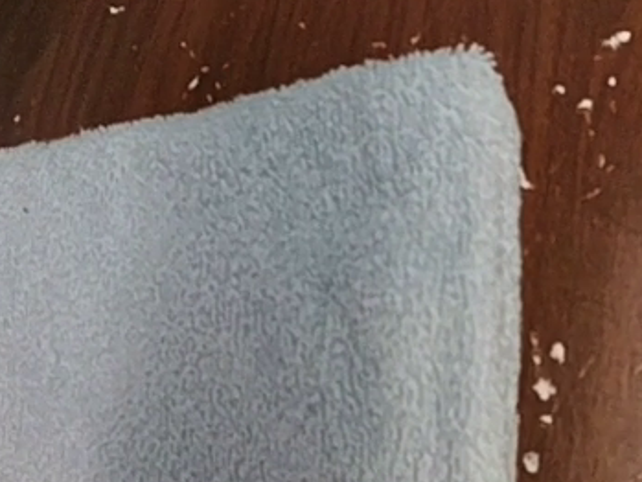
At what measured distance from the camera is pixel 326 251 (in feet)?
0.450

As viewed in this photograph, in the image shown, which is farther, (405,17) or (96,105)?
(96,105)

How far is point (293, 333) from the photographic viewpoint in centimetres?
13.4

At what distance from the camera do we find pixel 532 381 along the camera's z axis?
11.7 centimetres

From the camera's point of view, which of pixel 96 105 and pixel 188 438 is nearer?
pixel 188 438

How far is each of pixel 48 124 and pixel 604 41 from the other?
167mm

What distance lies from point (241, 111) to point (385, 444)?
91mm

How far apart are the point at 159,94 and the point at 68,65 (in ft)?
0.156

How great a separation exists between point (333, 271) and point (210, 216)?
0.036m

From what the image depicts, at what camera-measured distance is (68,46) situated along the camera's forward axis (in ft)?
0.660

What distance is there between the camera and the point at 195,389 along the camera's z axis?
138 millimetres

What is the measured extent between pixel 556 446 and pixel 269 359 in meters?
0.064

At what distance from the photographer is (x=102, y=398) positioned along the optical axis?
0.481ft

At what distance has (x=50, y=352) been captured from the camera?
15.7 cm

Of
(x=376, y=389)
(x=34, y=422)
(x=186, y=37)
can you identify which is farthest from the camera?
(x=186, y=37)

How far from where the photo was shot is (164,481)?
0.440 feet

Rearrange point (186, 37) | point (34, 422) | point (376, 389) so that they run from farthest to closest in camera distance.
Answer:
point (186, 37), point (34, 422), point (376, 389)

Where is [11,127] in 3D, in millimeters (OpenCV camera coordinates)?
(-108, -41, 197)

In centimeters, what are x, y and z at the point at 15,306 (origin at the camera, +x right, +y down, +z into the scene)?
(-9.0, 1.6, 16.6)

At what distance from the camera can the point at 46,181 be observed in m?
0.178

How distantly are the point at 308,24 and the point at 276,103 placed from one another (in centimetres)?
2.9

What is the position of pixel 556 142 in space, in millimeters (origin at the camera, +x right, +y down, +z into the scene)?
(53, -23, 133)

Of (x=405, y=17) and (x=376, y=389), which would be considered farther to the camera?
(x=405, y=17)
